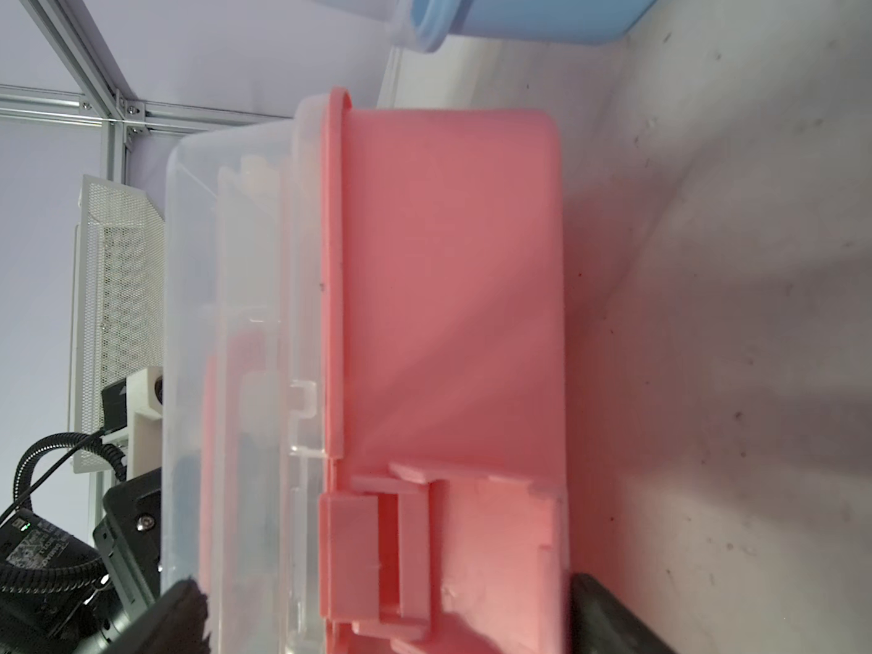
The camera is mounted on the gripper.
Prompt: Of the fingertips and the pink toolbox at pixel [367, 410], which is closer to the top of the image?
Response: the pink toolbox at pixel [367, 410]

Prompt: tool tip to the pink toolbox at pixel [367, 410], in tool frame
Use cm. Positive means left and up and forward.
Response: [0.3, 3.8, 1.6]

